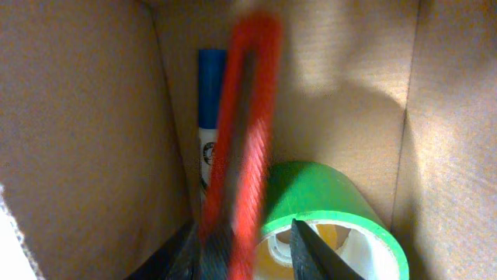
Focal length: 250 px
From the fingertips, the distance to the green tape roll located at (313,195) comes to 3.8 centimeters.
